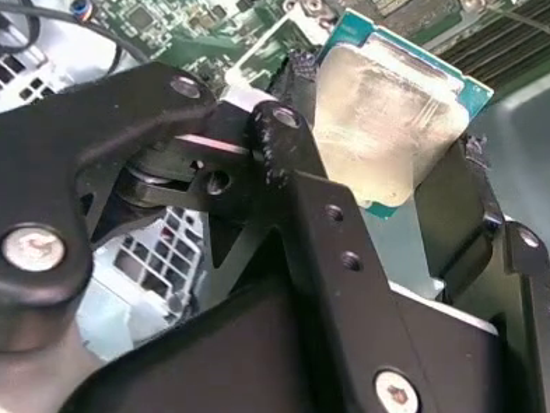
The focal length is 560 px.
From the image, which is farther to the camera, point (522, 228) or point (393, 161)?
point (393, 161)

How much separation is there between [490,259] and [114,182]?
75 millimetres

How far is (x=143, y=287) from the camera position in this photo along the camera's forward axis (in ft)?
1.147

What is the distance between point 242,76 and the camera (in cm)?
33.1

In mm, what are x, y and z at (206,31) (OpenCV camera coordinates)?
(-39, -100, 316)

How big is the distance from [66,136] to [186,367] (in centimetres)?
3.8

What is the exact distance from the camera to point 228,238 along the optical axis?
0.111m

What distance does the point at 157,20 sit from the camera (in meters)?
0.315

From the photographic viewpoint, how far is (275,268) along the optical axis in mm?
92

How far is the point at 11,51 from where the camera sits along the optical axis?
0.348 meters

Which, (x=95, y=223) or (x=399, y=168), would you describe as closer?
(x=95, y=223)

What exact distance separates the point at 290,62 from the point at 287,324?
0.267 ft

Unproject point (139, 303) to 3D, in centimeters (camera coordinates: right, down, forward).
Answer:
(-8.0, 5.7, 35.0)

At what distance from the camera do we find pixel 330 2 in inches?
11.41

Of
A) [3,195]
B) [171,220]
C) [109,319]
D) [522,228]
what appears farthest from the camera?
[171,220]

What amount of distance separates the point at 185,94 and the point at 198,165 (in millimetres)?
14

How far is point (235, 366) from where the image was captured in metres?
0.066

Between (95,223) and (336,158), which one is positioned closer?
(95,223)

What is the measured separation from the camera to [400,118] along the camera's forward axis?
141 mm

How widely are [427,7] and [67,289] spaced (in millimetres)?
272

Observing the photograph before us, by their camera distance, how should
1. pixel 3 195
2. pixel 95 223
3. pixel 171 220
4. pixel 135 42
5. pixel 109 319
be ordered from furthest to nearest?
pixel 171 220, pixel 109 319, pixel 135 42, pixel 95 223, pixel 3 195

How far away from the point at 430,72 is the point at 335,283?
8.2 cm

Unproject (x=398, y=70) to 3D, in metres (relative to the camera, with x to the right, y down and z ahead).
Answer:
(0.031, -0.034, 0.134)
